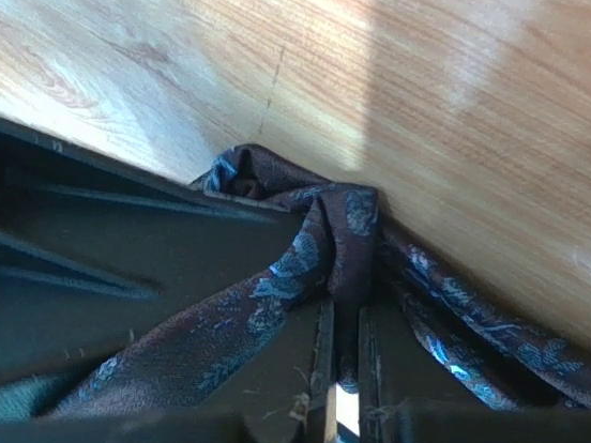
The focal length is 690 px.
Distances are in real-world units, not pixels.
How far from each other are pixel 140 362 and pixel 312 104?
54 mm

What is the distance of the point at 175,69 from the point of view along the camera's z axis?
146mm

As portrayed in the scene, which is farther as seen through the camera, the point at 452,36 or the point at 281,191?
the point at 281,191

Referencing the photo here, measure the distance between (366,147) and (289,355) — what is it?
0.039 metres

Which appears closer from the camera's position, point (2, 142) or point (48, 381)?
point (48, 381)

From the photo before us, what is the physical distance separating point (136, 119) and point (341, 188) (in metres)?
0.079

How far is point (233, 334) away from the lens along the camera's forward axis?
0.127 metres

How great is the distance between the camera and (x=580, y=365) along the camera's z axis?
0.379ft

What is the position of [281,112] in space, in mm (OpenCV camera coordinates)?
(-2, -20, 129)

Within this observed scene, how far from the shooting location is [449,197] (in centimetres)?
11.2

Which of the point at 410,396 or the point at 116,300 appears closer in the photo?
the point at 410,396

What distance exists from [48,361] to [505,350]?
0.081 m

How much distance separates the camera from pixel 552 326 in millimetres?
121

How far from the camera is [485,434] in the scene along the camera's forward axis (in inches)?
1.30

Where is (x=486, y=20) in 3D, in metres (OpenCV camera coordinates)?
(0.022, -0.024, 0.079)

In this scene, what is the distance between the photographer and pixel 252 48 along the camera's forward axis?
11.9 centimetres

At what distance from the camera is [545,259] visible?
4.19 inches

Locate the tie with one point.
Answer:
(330,234)
